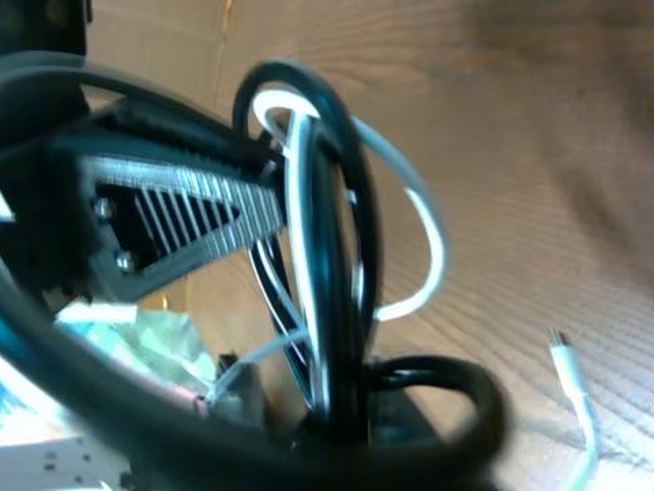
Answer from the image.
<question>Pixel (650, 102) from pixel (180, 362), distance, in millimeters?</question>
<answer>Approx. 1048mm</answer>
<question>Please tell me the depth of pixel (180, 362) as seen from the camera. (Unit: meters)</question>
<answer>Approx. 1.058m</answer>
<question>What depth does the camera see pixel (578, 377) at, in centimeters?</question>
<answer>Approx. 22.5cm</answer>
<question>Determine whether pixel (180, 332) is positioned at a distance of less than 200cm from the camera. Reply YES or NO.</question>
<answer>YES</answer>
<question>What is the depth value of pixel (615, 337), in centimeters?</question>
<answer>Approx. 21.2cm</answer>
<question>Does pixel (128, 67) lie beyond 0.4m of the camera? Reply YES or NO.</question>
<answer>YES</answer>
